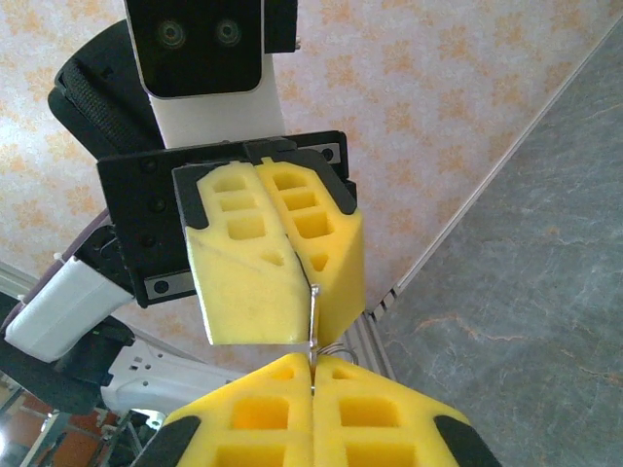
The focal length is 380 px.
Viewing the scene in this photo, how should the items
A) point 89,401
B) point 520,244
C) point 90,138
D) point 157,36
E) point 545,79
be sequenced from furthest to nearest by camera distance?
point 545,79, point 520,244, point 89,401, point 90,138, point 157,36

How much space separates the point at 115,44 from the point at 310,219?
15.1cm

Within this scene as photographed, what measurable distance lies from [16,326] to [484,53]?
727 mm

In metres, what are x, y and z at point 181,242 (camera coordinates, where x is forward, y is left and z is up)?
(0.153, 0.054, -0.005)

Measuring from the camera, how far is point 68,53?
580 millimetres

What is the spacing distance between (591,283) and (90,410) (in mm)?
526

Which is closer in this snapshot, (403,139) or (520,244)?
(520,244)

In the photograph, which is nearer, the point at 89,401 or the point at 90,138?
the point at 90,138

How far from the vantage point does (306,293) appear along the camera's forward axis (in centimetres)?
8.6

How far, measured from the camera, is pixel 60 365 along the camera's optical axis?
0.387 metres

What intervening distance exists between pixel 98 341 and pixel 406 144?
0.540 metres

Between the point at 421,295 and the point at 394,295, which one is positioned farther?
the point at 394,295

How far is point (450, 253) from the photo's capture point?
58.0 cm

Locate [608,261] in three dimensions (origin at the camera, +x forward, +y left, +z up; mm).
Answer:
(356, -277, -29)

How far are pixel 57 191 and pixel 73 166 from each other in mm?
53

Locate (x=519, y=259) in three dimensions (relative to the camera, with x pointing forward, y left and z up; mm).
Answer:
(453, -244, -35)

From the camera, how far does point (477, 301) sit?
475mm

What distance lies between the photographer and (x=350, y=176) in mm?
674

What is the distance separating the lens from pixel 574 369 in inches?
12.96

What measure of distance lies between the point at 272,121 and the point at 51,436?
103.8cm

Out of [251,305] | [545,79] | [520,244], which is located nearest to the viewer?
[251,305]

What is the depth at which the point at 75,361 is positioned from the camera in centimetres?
39.1

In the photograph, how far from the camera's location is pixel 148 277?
0.157m
